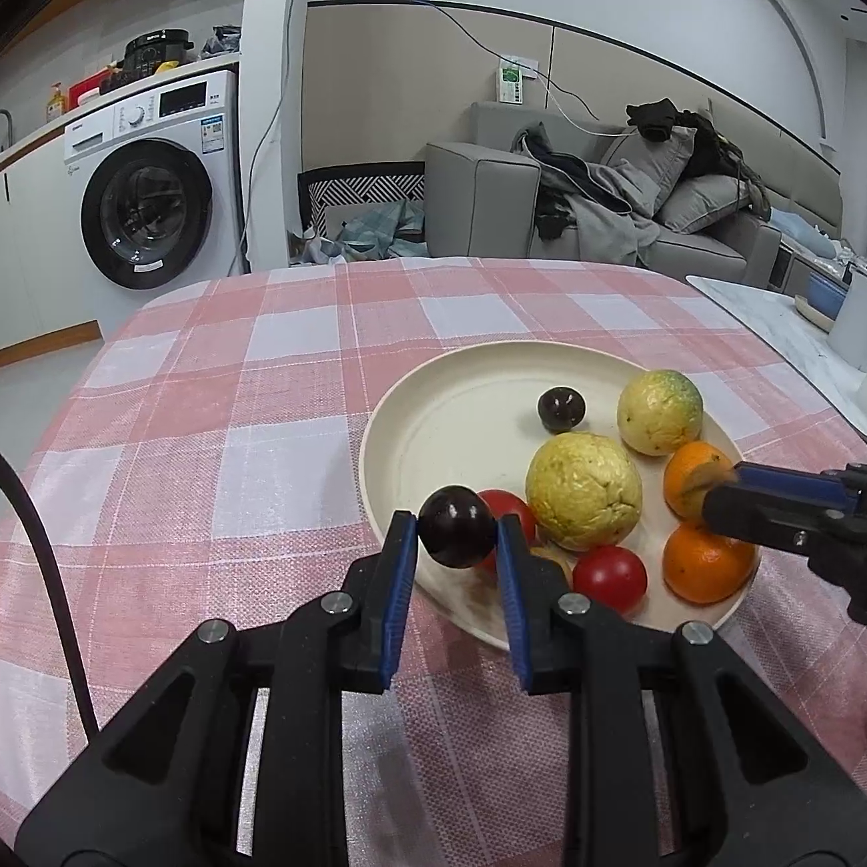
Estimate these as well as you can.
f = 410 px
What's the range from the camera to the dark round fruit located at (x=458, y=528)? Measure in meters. 0.114 m
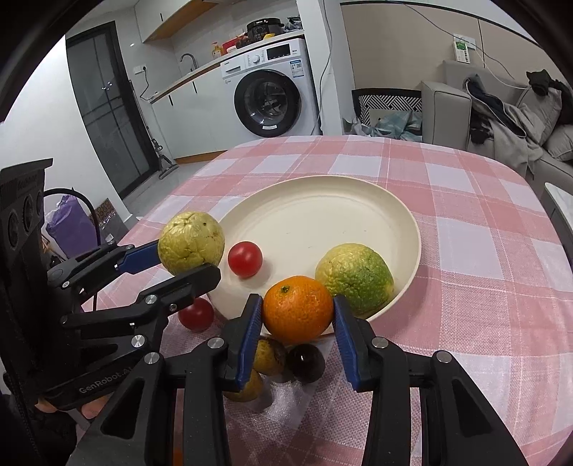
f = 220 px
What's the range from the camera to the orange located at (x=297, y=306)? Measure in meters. 0.105 m
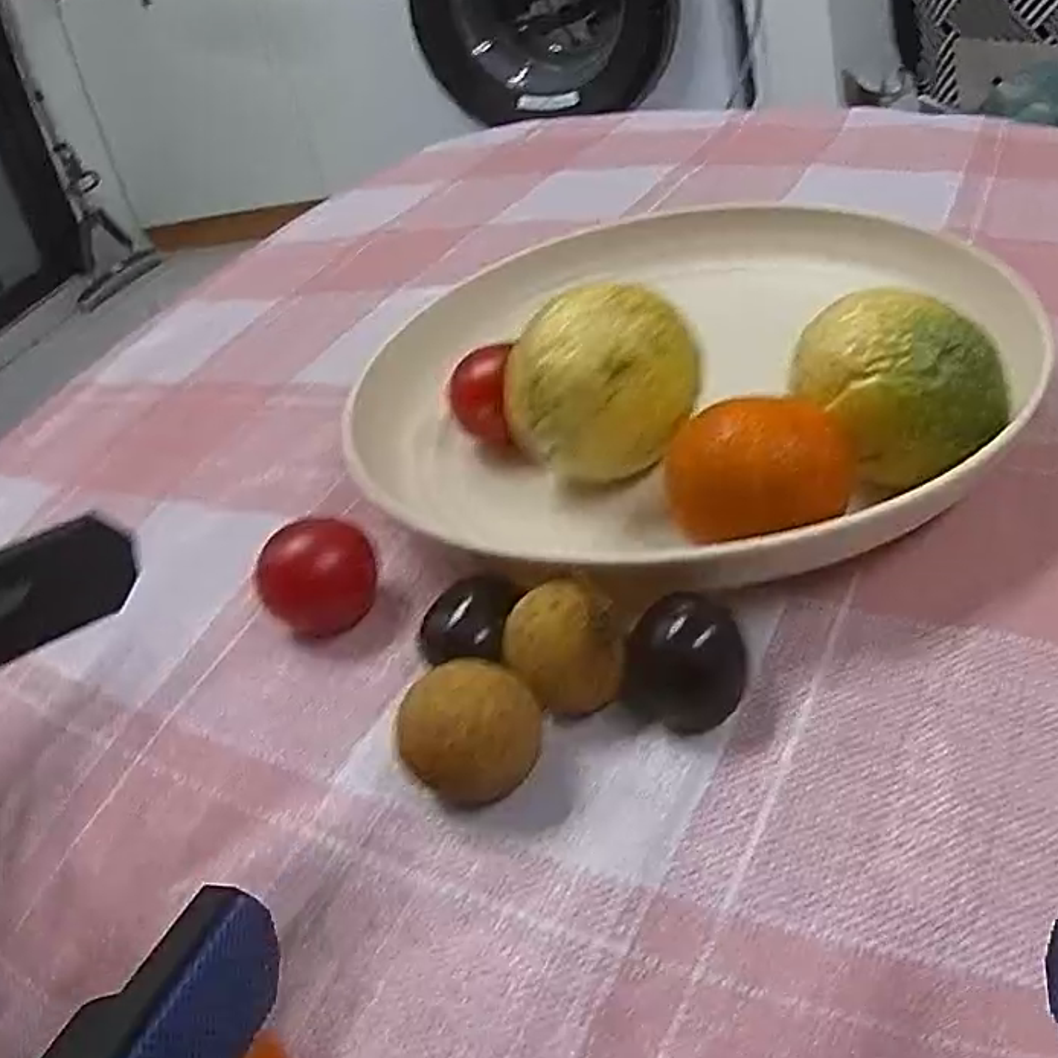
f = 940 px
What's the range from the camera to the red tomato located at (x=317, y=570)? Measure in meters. 0.210 m
